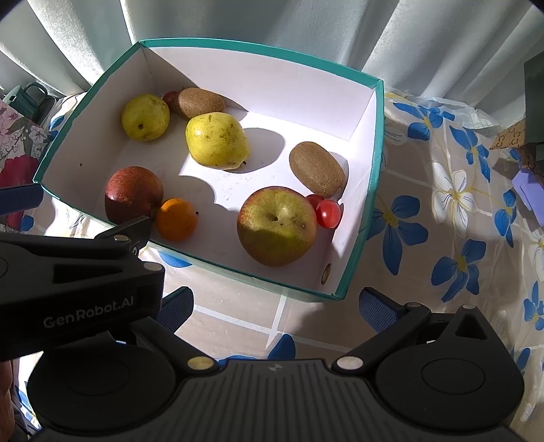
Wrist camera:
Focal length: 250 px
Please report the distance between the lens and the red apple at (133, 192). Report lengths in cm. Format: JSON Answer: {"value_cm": 20.7}
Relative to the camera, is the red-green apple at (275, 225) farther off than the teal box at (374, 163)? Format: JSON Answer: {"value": true}
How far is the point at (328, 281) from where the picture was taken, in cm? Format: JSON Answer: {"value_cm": 19.2}
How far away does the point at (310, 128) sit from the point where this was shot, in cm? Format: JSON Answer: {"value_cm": 30.0}
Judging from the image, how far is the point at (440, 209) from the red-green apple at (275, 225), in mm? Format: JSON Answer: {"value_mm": 228}
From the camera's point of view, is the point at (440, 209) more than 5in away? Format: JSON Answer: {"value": true}
